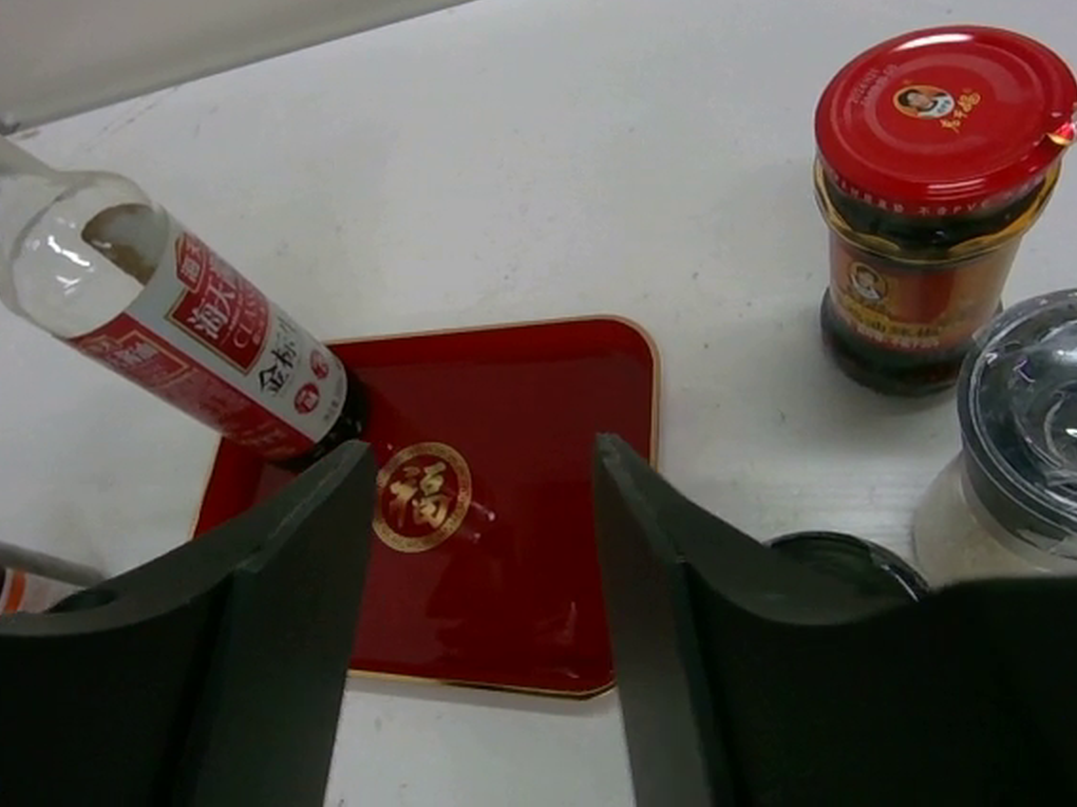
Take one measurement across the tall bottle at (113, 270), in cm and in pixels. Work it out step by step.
Actual size ≈ 6.1 cm
Edge pixels: (69, 345), (154, 203)
Size in the image = sqrt((154 - 69)^2 + (345 - 203)^2) = 165 px
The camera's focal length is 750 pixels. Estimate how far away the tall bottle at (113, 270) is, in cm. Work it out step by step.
Depth = focal length * actual size / size in the image = 750 * 6.1 / 165 = 27.7 cm
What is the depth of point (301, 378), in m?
0.343
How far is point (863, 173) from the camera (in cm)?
20.8
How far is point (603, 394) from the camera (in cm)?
35.3
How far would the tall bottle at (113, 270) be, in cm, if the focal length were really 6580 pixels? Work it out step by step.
Depth = focal length * actual size / size in the image = 6580 * 6.1 / 165 = 243.3 cm
